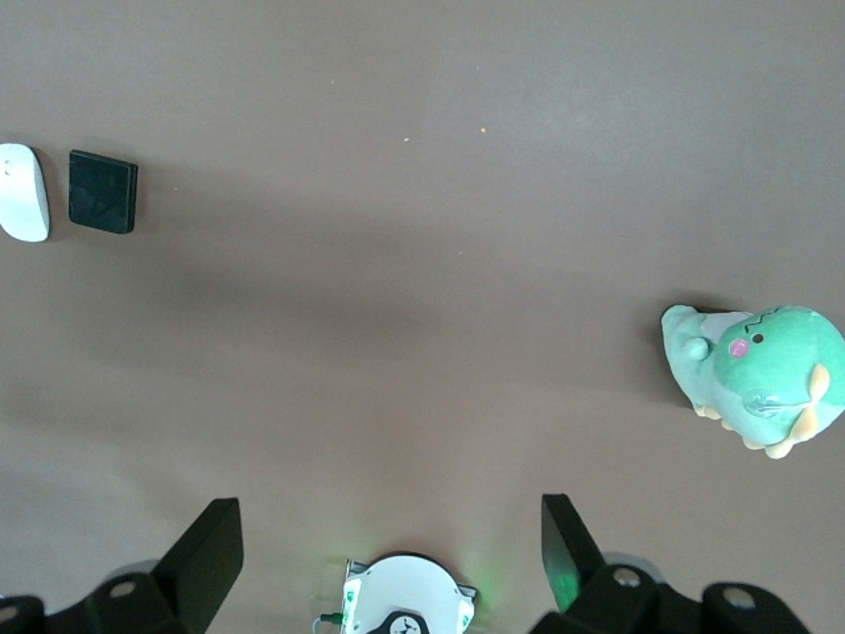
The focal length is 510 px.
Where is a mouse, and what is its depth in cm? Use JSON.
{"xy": [23, 193], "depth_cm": 59.5}
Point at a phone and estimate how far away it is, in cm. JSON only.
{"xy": [103, 193], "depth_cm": 58.9}
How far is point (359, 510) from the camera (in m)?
0.706
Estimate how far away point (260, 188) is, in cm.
58.5
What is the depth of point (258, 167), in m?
0.578
